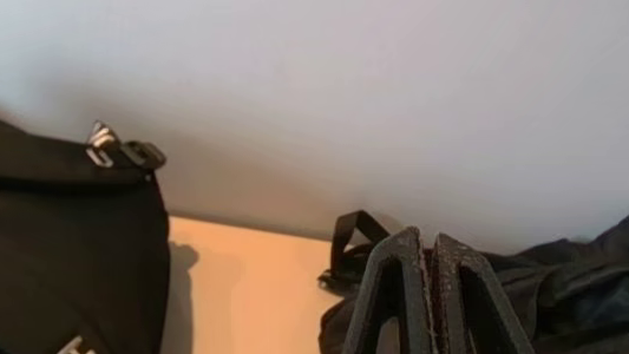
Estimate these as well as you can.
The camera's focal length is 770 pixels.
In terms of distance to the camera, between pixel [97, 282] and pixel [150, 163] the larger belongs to pixel [150, 163].
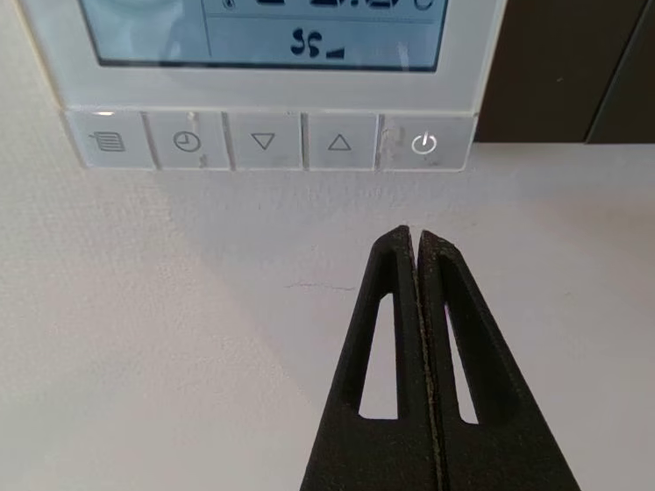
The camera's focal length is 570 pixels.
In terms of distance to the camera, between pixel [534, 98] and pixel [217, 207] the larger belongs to pixel [217, 207].
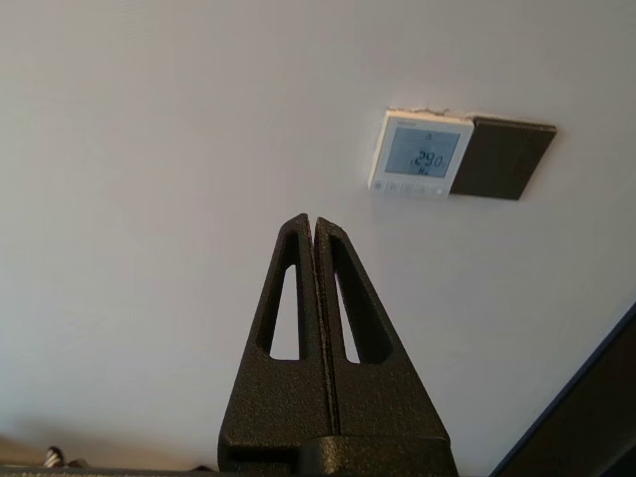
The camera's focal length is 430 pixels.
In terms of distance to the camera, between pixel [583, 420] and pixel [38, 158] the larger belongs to pixel [583, 420].
